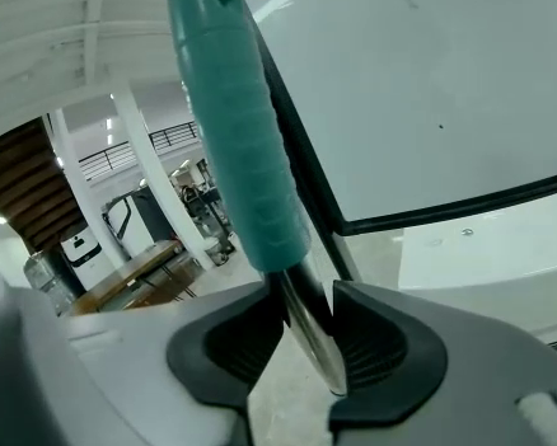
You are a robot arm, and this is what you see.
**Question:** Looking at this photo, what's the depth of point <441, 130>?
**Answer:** Estimated at 11.5cm.

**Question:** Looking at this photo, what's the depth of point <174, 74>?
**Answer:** Estimated at 213.0cm.

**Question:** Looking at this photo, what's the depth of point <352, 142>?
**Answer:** Estimated at 16.8cm.

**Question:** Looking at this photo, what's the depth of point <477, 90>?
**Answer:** Estimated at 7.8cm.

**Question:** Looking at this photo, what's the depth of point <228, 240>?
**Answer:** Estimated at 266.6cm.

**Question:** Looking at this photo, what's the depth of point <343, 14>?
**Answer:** Estimated at 9.8cm.

